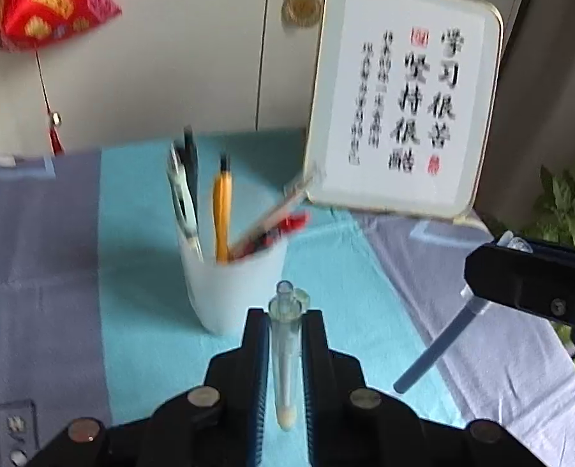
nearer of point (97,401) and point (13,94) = point (97,401)
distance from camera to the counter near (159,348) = 28.1 cm
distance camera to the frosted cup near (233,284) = 24.5 cm
